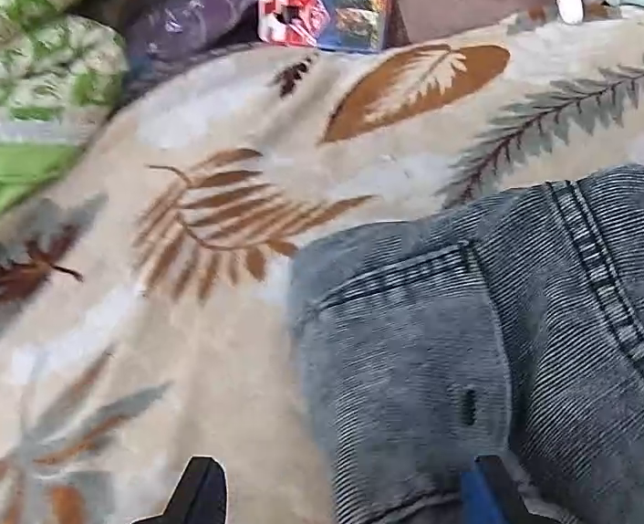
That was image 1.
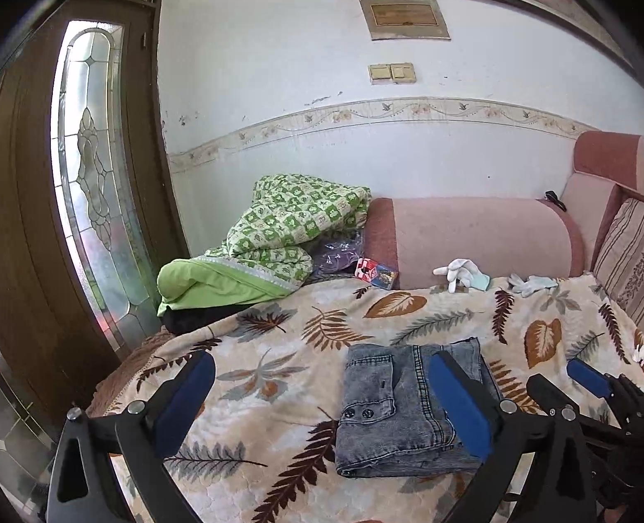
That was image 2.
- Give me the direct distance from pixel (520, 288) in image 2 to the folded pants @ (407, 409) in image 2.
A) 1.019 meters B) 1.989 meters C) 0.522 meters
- C)
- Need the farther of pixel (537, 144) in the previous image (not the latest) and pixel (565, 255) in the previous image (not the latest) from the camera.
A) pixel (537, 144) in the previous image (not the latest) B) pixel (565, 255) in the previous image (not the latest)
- A)
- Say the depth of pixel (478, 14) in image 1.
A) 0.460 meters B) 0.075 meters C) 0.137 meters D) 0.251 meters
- A)
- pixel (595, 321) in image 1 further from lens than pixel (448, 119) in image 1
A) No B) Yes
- A)
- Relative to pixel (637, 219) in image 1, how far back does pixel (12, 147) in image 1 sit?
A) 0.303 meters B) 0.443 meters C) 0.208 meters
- C)
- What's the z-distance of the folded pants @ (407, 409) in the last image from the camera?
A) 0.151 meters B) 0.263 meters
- B)
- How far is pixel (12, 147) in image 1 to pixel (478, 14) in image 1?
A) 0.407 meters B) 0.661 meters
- A)
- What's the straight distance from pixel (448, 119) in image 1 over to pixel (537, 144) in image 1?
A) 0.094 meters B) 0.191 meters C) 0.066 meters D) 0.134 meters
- C)
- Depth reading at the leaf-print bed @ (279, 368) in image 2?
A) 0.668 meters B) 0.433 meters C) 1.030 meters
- B)
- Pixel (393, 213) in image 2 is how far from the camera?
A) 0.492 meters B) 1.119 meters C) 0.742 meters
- C)
